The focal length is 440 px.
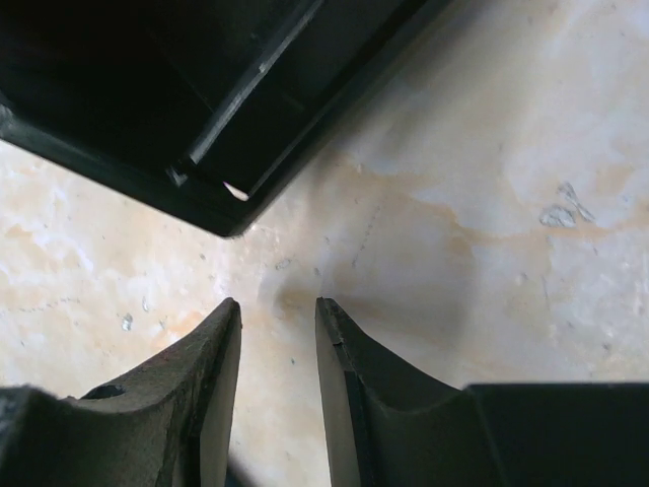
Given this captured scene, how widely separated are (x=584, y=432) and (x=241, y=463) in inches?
6.78

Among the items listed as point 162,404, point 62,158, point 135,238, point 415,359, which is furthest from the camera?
point 135,238

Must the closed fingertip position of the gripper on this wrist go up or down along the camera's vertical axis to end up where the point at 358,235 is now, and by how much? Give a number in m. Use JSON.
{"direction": "up", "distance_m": 0.024}

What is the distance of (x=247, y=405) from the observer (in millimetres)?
172

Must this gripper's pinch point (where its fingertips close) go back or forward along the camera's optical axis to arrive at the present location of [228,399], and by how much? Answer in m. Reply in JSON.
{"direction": "back", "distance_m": 0.034}

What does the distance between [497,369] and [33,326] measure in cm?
21.8

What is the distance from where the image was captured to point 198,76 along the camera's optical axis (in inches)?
6.03

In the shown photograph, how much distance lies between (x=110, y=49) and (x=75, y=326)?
0.14 meters

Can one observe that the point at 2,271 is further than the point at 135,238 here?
Yes

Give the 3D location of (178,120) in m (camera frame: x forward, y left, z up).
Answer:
(0.130, 0.044, 0.037)

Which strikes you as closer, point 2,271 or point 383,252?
point 383,252

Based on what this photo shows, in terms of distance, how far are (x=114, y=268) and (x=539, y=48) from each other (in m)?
0.18

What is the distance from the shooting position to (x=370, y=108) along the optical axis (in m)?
0.14

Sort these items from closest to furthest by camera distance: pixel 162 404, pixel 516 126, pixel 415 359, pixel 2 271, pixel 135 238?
pixel 162 404
pixel 516 126
pixel 415 359
pixel 135 238
pixel 2 271

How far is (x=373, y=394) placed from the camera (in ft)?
0.24

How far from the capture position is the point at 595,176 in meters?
0.12

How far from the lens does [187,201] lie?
0.11 metres

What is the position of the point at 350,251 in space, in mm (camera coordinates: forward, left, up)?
(146, -8, -3)

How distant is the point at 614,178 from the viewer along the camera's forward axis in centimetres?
11.7

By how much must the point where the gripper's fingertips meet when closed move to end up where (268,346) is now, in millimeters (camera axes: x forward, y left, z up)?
(16, 6, -17)

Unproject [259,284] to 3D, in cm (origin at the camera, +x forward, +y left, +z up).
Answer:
(16.1, 2.4, -1.5)

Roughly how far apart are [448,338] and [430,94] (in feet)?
0.24

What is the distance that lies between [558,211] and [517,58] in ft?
0.14

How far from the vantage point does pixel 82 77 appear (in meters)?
0.11

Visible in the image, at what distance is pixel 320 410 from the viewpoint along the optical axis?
160mm

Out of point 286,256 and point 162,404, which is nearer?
point 162,404

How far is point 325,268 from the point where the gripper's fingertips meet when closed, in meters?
0.02
